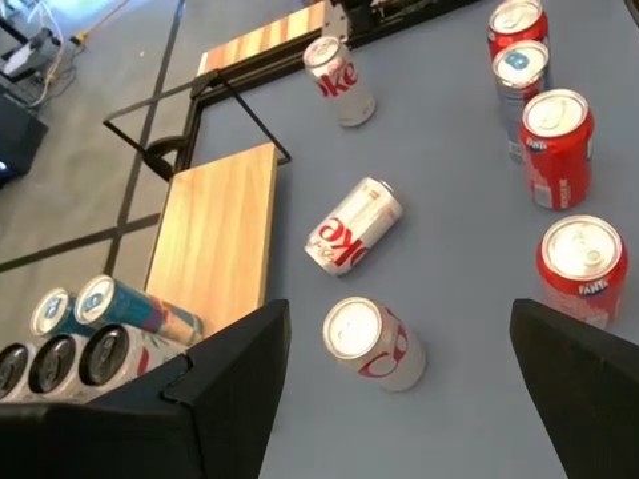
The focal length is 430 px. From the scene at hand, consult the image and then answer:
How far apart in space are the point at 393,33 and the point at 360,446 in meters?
0.625

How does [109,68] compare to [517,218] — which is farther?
[109,68]

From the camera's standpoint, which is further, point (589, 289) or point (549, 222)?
point (549, 222)

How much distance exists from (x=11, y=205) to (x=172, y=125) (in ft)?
4.254

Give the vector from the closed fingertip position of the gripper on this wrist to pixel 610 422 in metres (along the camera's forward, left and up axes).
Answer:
(-0.043, -0.027, -0.010)

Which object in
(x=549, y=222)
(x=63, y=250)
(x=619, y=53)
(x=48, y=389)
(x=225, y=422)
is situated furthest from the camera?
(x=63, y=250)

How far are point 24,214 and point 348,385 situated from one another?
2.909 m

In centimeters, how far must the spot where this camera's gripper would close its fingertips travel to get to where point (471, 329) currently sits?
35.1

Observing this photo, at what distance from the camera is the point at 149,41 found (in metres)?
3.103

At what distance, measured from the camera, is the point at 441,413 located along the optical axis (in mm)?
400

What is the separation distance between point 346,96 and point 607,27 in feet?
1.147

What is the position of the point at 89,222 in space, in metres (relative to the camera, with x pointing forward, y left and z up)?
(2.354, 1.185, 0.086)

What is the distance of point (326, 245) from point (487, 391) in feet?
0.744

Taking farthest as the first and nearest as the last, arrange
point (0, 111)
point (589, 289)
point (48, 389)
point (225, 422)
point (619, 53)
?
point (0, 111)
point (619, 53)
point (48, 389)
point (589, 289)
point (225, 422)

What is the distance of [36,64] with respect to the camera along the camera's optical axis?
360.0cm

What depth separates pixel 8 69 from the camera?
137.64 inches

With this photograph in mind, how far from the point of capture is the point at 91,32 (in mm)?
3710

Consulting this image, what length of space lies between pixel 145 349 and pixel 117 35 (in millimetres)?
3730

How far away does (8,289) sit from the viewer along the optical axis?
241.2 cm

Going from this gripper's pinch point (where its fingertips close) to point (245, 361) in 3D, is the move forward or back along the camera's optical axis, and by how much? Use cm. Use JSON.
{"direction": "back", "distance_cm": 3.1}

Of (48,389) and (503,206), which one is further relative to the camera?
(503,206)

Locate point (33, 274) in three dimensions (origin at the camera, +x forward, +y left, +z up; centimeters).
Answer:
(236.9, 147.2, -18.4)

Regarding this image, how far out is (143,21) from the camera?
3.329m

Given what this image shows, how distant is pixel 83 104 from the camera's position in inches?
122.40

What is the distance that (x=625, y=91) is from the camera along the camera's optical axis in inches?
18.28

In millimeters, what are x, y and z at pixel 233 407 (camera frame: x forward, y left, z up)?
(73, 14, -28)

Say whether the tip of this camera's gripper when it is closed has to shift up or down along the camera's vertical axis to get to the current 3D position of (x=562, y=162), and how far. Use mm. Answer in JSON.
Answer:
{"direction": "up", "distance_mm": 91}
